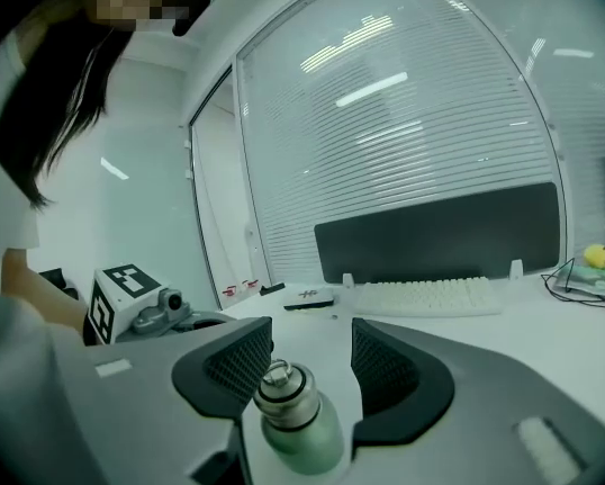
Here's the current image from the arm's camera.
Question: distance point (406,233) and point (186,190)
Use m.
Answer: 1.701

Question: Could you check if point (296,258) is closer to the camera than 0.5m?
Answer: nope

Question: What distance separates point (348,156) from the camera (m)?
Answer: 0.530

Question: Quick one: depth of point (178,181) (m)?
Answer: 1.302

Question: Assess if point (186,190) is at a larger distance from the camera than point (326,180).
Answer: yep

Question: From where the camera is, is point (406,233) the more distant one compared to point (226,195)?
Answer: nope

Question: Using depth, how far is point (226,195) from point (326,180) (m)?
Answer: 1.616

